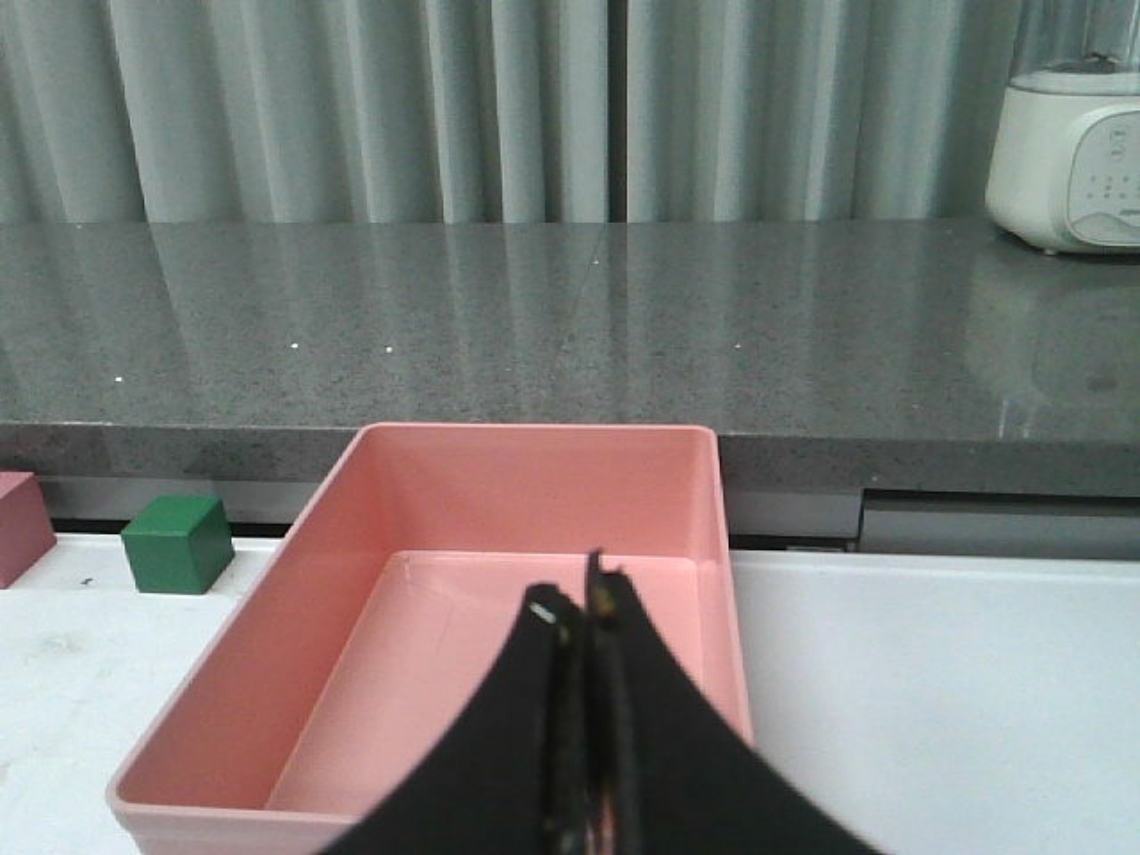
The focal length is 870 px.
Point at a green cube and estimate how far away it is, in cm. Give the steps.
Position in the image: (180, 547)
Opposite edges: (178, 496), (178, 592)
Apparent size = 592 - 496 = 96 px
Actual size ≈ 6.6 cm
Distance from the camera = focal length · actual size / apparent size = 870 · 6.6 / 96 = 59.8 cm
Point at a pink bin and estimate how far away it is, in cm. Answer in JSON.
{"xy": [369, 631], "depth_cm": 55.5}
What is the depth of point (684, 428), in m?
0.579
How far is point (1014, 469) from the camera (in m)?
0.579
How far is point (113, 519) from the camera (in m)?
0.677
